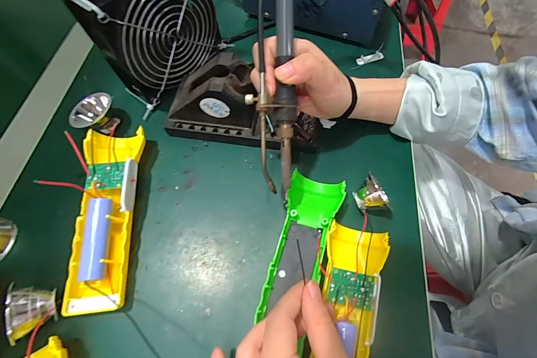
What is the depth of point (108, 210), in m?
0.24
